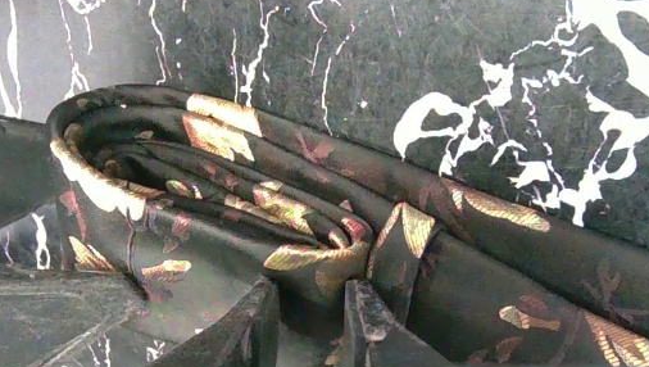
nearer to lens (the spot at pixel column 54, row 141 / the spot at pixel column 548, row 95): the spot at pixel column 548, row 95
estimated depth of the spot at pixel column 320, row 286: 13.8 centimeters
distance from camera to the spot at pixel column 121, row 239: 14.5 centimeters
the spot at pixel column 314, row 41 depth value: 15.0 centimeters
range the spot at pixel column 320, row 286 to the spot at pixel column 409, row 253: 2.4 centimeters
depth at the spot at pixel column 381, row 17: 13.6 centimeters
